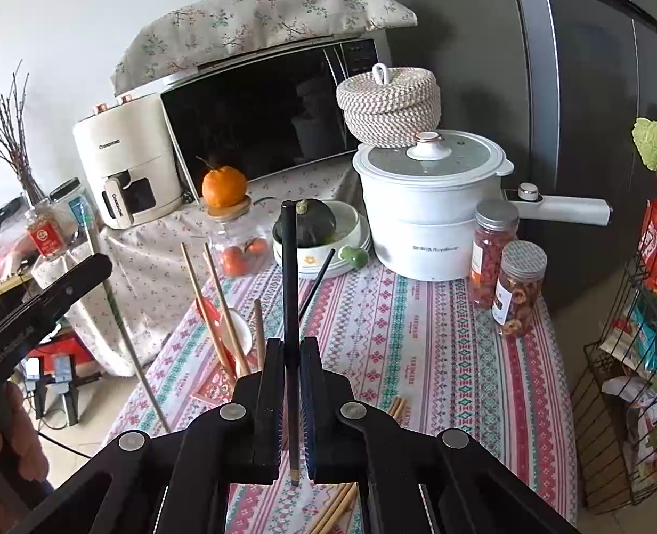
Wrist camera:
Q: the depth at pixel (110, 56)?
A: Approx. 63.3cm
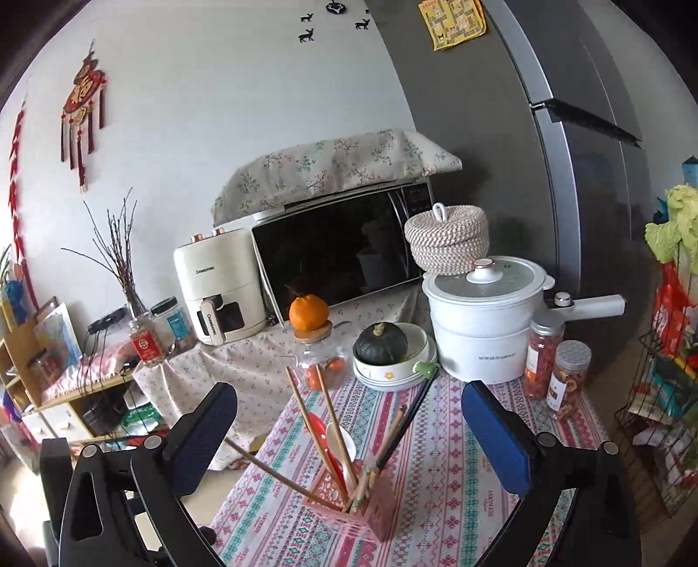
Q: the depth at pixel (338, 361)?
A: Approx. 59.4cm
